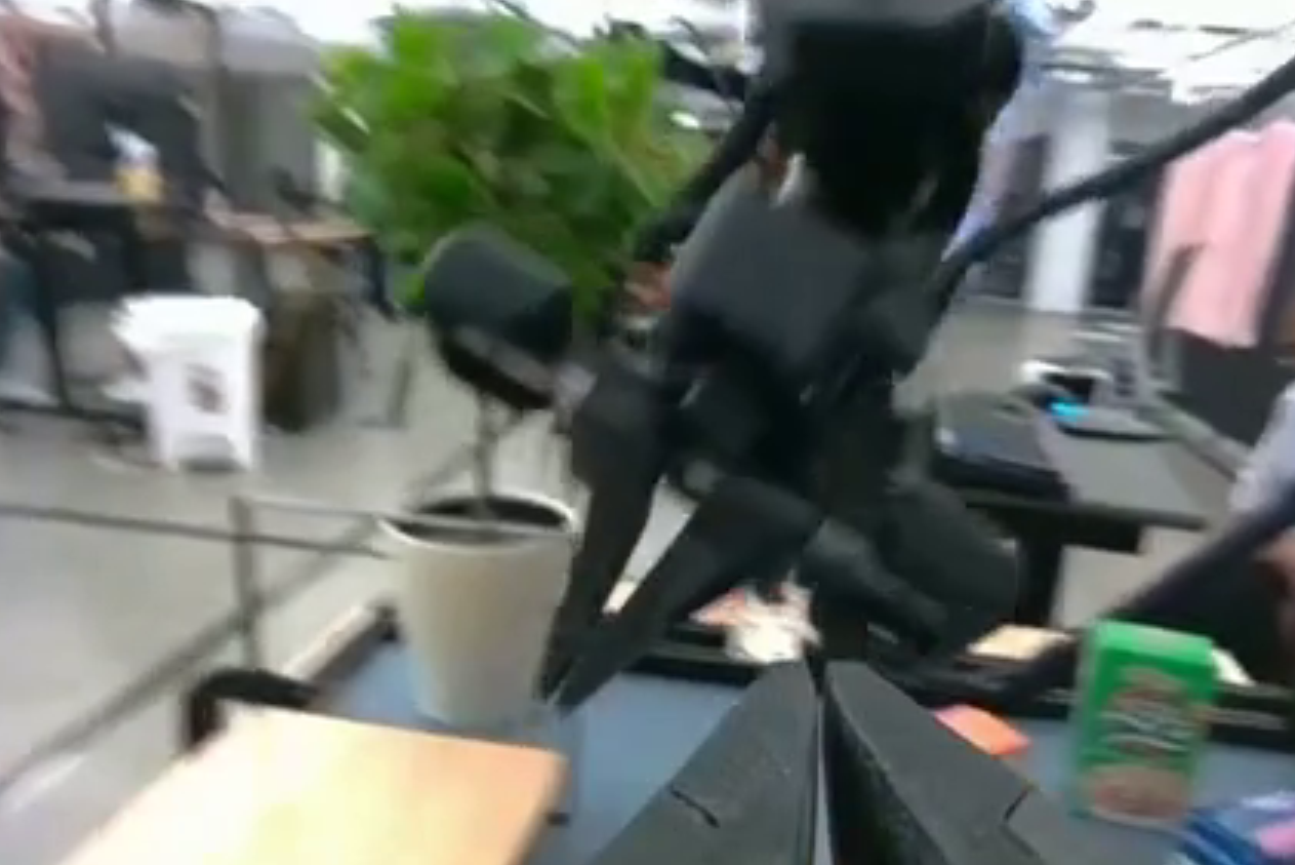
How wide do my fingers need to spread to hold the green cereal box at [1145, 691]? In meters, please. I'd say 0.075 m.
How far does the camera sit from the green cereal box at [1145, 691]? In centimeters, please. It's 60.2 cm away.
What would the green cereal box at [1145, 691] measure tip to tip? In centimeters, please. It measures roughly 12.3 cm.
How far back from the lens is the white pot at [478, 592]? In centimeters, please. The white pot at [478, 592] sits about 62.8 cm away.
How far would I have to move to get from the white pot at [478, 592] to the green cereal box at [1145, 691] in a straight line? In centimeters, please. They're about 41.5 cm apart.
